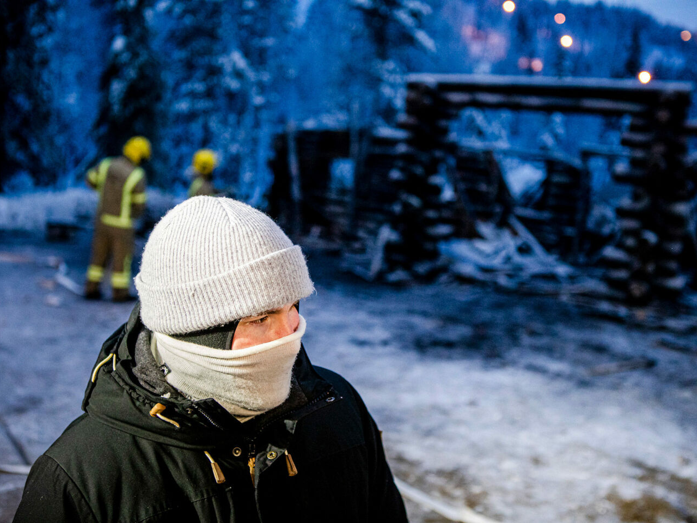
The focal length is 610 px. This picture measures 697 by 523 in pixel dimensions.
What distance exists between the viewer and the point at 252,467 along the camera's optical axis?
1483mm

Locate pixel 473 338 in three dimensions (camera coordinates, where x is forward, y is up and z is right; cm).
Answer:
(766, -97, 158)

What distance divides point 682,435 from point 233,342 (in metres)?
4.77

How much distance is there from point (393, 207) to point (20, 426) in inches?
325

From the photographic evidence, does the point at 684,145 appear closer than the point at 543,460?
No

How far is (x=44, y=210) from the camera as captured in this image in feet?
50.7

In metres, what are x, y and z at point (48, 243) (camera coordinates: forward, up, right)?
(12.74, 0.37, -6.31)

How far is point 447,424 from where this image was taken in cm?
493

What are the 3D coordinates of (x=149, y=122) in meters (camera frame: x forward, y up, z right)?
(20.30, 4.64, -6.67)

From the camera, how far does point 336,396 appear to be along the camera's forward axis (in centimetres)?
168

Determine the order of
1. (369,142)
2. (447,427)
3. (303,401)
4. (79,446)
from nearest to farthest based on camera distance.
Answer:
(79,446), (303,401), (447,427), (369,142)

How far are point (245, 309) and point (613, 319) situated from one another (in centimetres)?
851

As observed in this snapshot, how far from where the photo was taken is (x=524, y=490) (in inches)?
157

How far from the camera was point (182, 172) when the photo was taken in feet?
91.4

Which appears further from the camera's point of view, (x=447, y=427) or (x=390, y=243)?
(x=390, y=243)

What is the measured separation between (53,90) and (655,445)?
17.1 meters

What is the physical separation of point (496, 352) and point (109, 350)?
6042mm

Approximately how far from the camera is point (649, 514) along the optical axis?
12.4 feet

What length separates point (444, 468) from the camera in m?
4.20

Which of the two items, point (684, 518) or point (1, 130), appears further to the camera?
point (1, 130)

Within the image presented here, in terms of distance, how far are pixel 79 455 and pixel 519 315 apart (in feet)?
27.0

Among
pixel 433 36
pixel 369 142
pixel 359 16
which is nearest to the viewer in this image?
pixel 369 142

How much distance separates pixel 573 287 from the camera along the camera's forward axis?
10.8 meters
